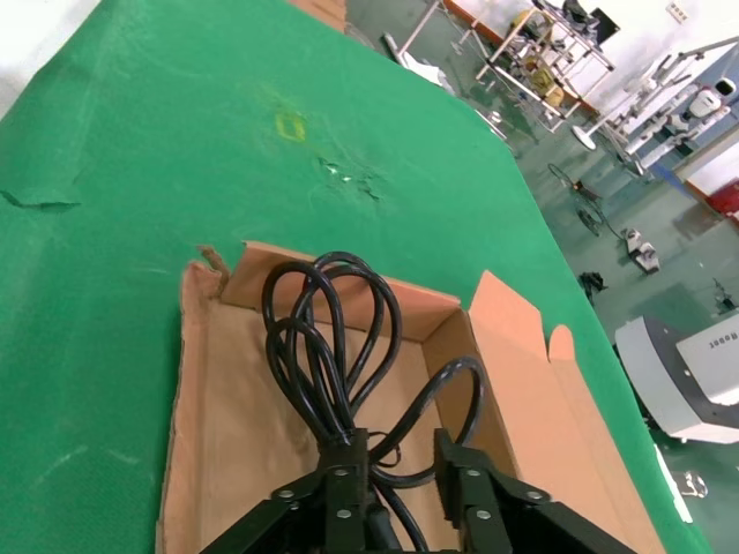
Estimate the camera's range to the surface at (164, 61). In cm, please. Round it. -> 40 centimetres or so.
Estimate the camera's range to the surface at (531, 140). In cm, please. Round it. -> 385 centimetres or so.
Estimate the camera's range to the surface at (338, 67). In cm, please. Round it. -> 60 centimetres or so.
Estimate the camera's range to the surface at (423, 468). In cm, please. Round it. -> 31 centimetres or so.
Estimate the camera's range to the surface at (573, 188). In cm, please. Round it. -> 366 centimetres or so.
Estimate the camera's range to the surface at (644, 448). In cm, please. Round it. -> 47 centimetres or so.
